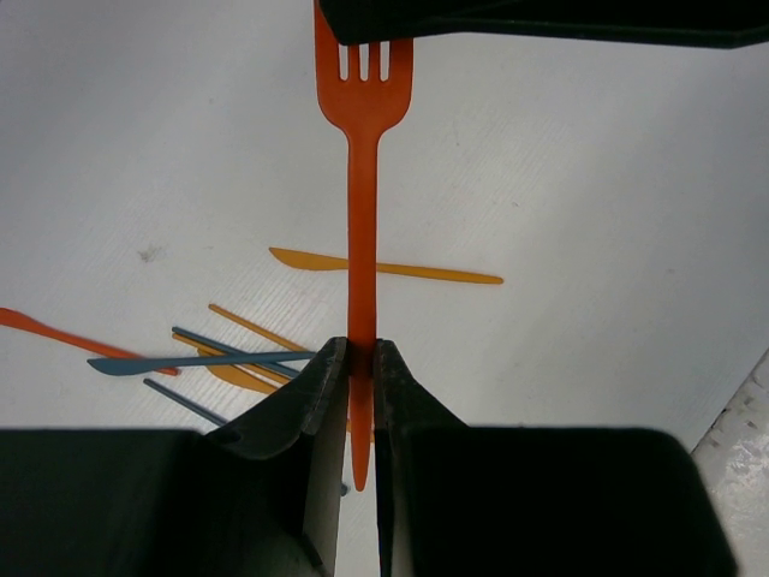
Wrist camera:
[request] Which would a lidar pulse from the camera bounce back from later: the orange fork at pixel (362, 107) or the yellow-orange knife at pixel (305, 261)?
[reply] the yellow-orange knife
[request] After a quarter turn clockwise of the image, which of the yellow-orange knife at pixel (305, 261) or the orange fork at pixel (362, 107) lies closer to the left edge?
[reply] the yellow-orange knife
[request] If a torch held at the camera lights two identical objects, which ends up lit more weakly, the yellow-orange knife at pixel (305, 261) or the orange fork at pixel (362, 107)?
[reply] the yellow-orange knife
